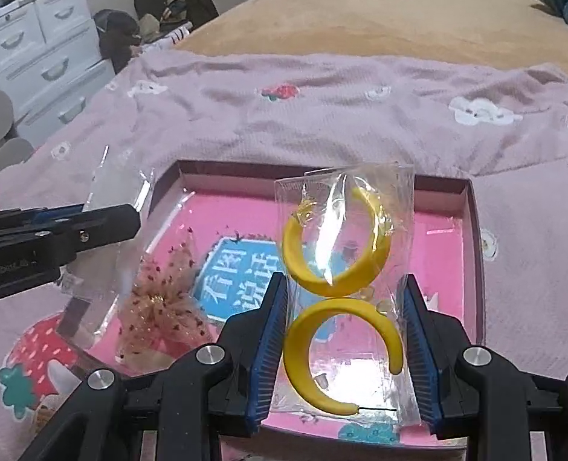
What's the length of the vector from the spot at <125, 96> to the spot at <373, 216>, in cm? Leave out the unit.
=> 66.9
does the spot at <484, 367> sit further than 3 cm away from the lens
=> Yes.
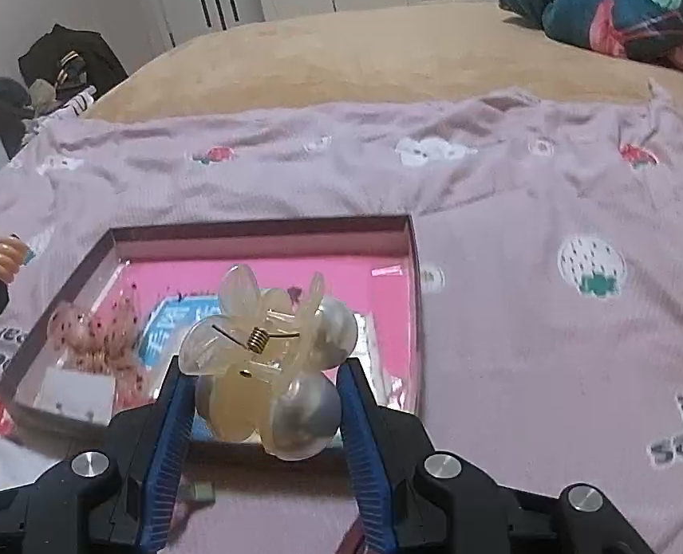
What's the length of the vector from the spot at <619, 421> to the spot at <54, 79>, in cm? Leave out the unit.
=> 236.2
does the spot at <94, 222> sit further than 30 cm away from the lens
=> Yes.
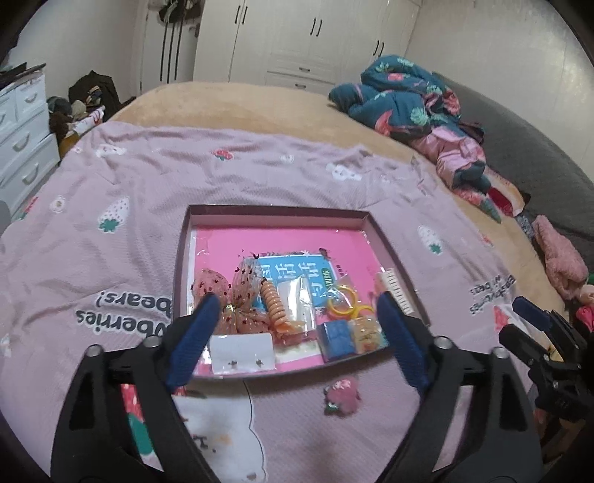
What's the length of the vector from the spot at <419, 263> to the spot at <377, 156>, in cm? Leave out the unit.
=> 42.9
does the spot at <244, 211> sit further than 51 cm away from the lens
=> No.
